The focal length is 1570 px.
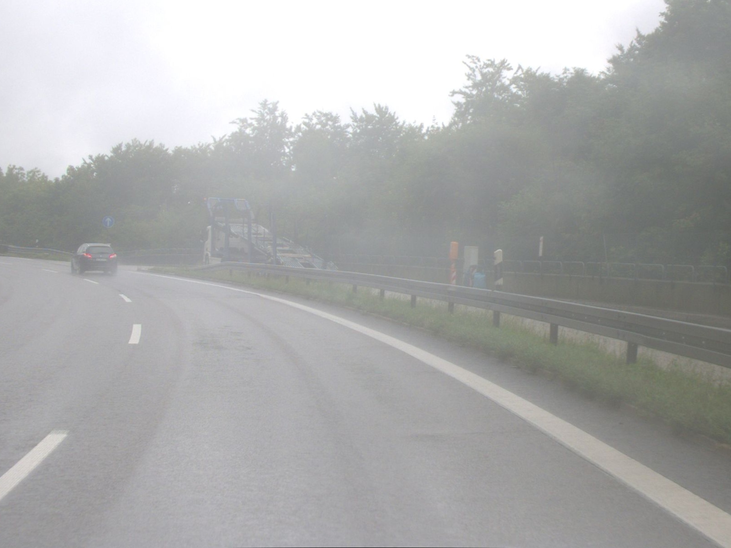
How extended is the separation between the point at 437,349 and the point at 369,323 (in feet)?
26.1

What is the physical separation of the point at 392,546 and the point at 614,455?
3831mm

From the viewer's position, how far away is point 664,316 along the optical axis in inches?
1496

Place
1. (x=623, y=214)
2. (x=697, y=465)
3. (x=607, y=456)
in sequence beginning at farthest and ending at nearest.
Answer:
1. (x=623, y=214)
2. (x=607, y=456)
3. (x=697, y=465)

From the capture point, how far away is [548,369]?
18.3m

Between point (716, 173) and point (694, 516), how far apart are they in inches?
1637

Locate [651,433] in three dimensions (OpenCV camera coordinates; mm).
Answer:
(2357, 1304, 12904)

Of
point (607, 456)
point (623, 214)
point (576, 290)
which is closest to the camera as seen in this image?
point (607, 456)

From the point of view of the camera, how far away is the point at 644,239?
5529cm

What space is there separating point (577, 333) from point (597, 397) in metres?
5.20

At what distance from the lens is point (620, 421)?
533 inches

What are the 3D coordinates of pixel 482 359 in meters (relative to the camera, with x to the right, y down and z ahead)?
(1.57, 1.14, 21.08)

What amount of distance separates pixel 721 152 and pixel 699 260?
3529 mm

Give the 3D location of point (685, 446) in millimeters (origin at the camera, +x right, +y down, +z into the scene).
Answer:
(2452, 1310, 11988)

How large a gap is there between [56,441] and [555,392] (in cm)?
590

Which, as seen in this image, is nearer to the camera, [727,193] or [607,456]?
[607,456]

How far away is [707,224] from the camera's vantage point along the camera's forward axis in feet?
160

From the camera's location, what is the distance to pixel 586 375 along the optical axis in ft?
53.0

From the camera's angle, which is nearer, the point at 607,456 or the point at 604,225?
the point at 607,456

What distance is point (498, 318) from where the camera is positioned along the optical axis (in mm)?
25219

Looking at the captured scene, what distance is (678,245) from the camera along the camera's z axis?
50621mm

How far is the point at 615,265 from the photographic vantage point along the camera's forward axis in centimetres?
5340

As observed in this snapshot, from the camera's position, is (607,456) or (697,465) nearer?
(697,465)
